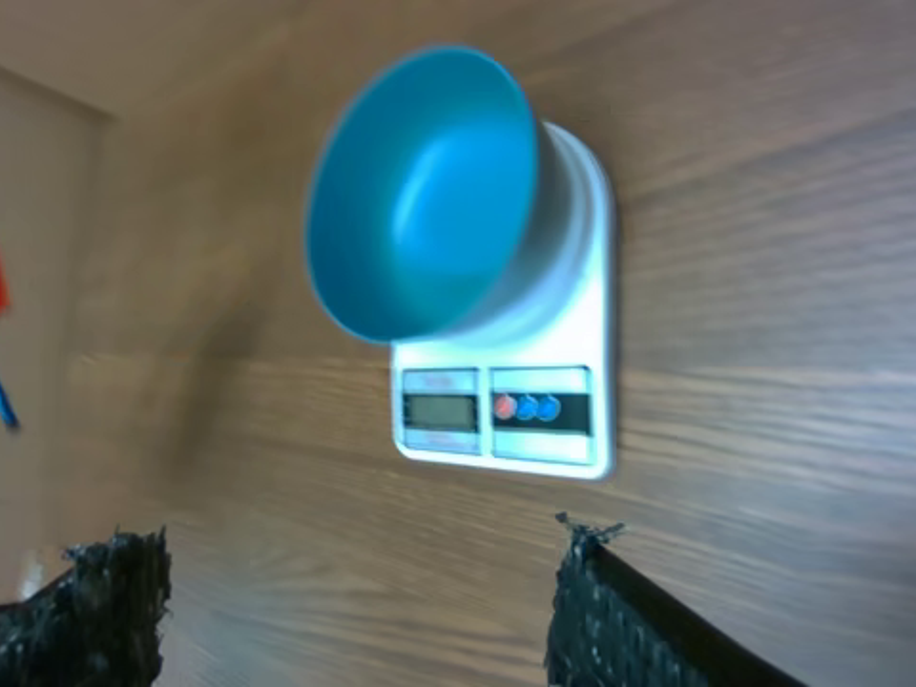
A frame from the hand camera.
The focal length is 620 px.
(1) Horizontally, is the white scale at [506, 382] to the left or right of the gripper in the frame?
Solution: right
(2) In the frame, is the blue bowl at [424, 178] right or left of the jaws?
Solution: right
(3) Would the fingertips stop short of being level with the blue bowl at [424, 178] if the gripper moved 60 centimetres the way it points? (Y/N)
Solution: N
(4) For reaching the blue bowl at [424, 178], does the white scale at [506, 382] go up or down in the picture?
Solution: up
